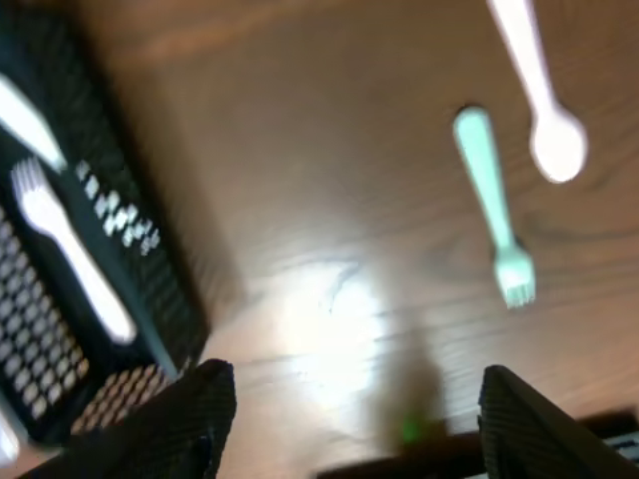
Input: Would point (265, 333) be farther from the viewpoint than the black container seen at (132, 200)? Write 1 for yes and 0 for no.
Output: 1
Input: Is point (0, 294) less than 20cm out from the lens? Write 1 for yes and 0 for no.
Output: 0
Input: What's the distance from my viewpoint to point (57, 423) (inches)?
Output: Point (57, 423) appears at a camera distance of 13.1in.
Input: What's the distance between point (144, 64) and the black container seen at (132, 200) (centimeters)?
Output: The real-world distance between point (144, 64) and the black container seen at (132, 200) is approximately 9.6cm.
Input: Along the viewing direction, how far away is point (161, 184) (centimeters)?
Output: Point (161, 184) appears at a camera distance of 33.8cm.
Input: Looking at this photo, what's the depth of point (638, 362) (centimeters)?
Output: The distance between the lens and point (638, 362) is 33.4cm.
